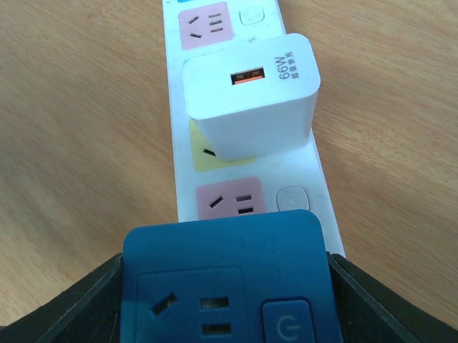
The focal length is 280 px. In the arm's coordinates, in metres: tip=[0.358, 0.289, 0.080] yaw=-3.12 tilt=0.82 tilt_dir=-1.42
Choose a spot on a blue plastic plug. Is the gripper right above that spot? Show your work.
Blue plastic plug: at (237, 279)
Where the gripper would land: (228, 269)
Error right in the picture ~ 0.005 m
Error up in the picture ~ -0.003 m
Picture right, in the arm's axes = (cos(yaw), sin(yaw)) = (cos(-3.12), sin(-3.12)) = (-1.000, -0.022)
Picture up, in the arm's axes = (-sin(yaw), cos(yaw)) = (0.022, -1.000)
Move = error right * picture right + error up * picture up = 0.005 * (-1.000, -0.022) + (-0.003) * (0.022, -1.000) = (-0.005, 0.003) m
New position = tip + move = (0.358, 0.289) + (-0.005, 0.003) = (0.353, 0.292) m
Distance to move = sqrt((-0.005)**2 + 0.003**2) = 0.006 m
Lined up (within 0.02 m)? 0.006 < 0.02, so yes
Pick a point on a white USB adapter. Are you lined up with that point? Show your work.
White USB adapter: at (250, 96)
Where the gripper would land: (228, 269)
Error right in the picture ~ 0.010 m
Error up in the picture ~ 0.058 m
Picture right, in the arm's axes = (cos(yaw), sin(yaw)) = (cos(-3.12), sin(-3.12)) = (-1.000, -0.022)
Picture up, in the arm's axes = (-sin(yaw), cos(yaw)) = (0.022, -1.000)
Move = error right * picture right + error up * picture up = 0.010 * (-1.000, -0.022) + 0.058 * (0.022, -1.000) = (-0.009, -0.058) m
New position = tip + move = (0.358, 0.289) + (-0.009, -0.058) = (0.349, 0.231) m
Distance to move = sqrt((-0.009)**2 + (-0.058)**2) = 0.059 m
Lined up (within 0.02 m)? 0.059 >= 0.02, so no
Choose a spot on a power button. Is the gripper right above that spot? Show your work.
Power button: at (287, 318)
Where the gripper would land: (228, 269)
Error right in the picture ~ 0.018 m
Error up in the picture ~ -0.012 m
Picture right, in the arm's axes = (cos(yaw), sin(yaw)) = (cos(-3.12), sin(-3.12)) = (-1.000, -0.022)
Picture up, in the arm's axes = (-sin(yaw), cos(yaw)) = (0.022, -1.000)
Move = error right * picture right + error up * picture up = 0.018 * (-1.000, -0.022) + (-0.012) * (0.022, -1.000) = (-0.018, 0.012) m
New position = tip + move = (0.358, 0.289) + (-0.018, 0.012) = (0.340, 0.301) m
Distance to move = sqrt((-0.018)**2 + 0.012**2) = 0.022 m
Lined up (within 0.02 m)? 0.022 >= 0.02, so no
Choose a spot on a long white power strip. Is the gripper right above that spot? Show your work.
Long white power strip: at (288, 181)
Where the gripper would land: (228, 269)
Error right in the picture ~ 0.025 m
Error up in the picture ~ 0.040 m
Picture right, in the arm's axes = (cos(yaw), sin(yaw)) = (cos(-3.12), sin(-3.12)) = (-1.000, -0.022)
Picture up, in the arm's axes = (-sin(yaw), cos(yaw)) = (0.022, -1.000)
Move = error right * picture right + error up * picture up = 0.025 * (-1.000, -0.022) + 0.040 * (0.022, -1.000) = (-0.024, -0.041) m
New position = tip + move = (0.358, 0.289) + (-0.024, -0.041) = (0.334, 0.248) m
Distance to move = sqrt((-0.024)**2 + (-0.041)**2) = 0.048 m
Lined up (within 0.02 m)? 0.048 >= 0.02, so no
